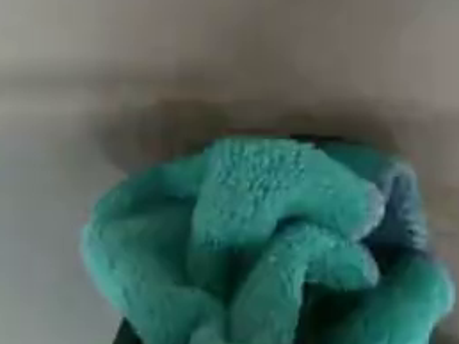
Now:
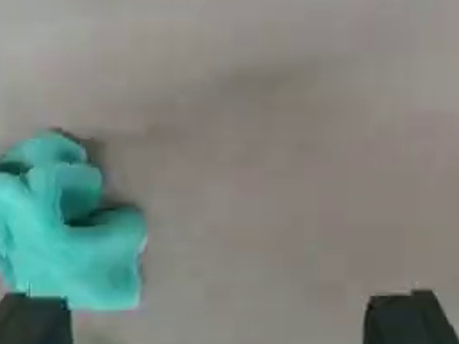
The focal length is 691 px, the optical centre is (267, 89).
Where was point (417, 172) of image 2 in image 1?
out of view
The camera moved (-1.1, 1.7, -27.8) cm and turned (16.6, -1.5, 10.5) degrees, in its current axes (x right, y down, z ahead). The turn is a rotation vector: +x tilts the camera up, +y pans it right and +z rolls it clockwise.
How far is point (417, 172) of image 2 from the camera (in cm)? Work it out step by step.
Match in image 1: out of view, so can't triangulate
Depth by eye ≈ 44.8 cm
